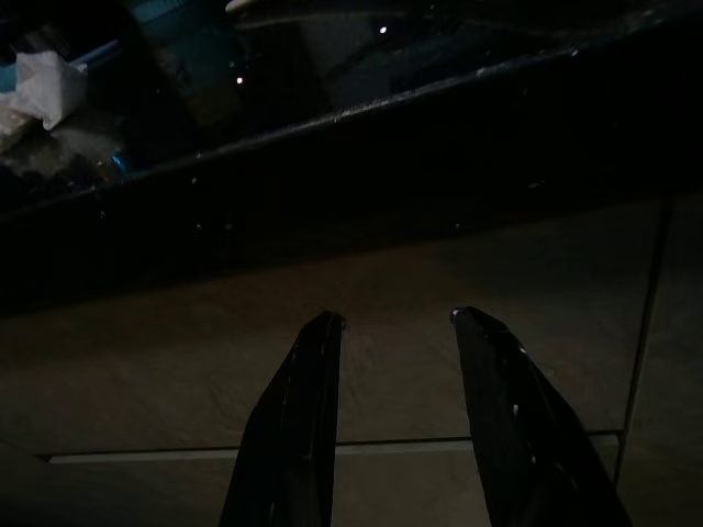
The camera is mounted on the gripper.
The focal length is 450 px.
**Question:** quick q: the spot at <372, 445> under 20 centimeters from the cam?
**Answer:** No

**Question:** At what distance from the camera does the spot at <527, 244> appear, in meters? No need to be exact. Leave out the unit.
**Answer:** 0.17

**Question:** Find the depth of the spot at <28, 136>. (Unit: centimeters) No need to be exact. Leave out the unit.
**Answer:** 27

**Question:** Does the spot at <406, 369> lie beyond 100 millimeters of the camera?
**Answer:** Yes

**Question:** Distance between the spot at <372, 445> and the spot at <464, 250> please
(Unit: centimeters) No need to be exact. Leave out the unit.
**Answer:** 19

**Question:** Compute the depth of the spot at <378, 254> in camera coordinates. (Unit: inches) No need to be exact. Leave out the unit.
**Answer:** 7

